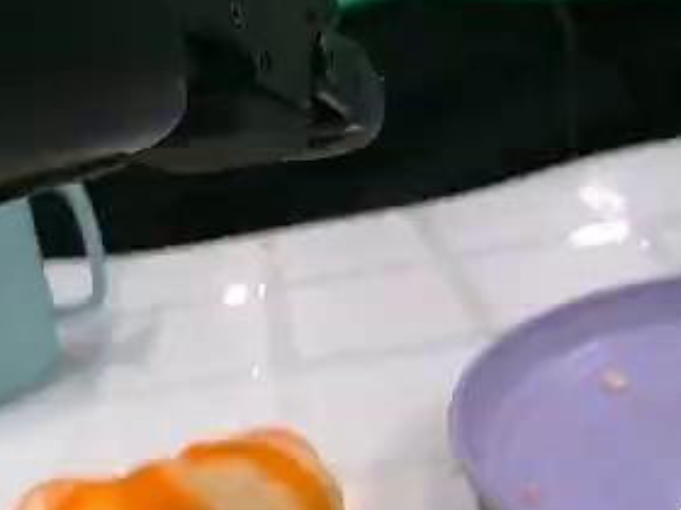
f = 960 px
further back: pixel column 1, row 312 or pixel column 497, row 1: Pixel column 497, row 1
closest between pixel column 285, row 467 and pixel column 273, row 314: Pixel column 285, row 467
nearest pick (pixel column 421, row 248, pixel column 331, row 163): Pixel column 421, row 248
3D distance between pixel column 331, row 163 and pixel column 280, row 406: 40.2 centimeters
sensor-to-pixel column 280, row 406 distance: 38.2 centimeters
